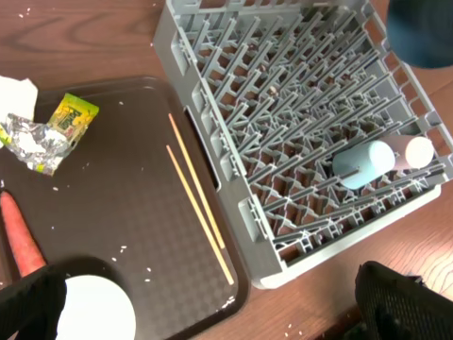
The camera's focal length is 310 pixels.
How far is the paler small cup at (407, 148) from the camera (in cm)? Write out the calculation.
True span ≈ 5.5 cm
Edge pixels: (407, 135), (407, 168)
Apparent span = 168 - 135 = 33 px
Distance from the camera = focal length * true span / apparent span = 310 * 5.5 / 33 = 51.7 cm
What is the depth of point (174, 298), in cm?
43.3
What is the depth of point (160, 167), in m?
0.490
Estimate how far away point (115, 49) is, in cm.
54.0
